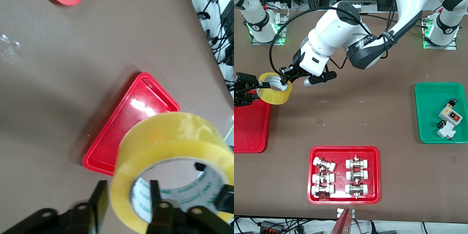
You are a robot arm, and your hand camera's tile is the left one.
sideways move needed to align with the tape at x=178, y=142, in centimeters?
right: 4.1

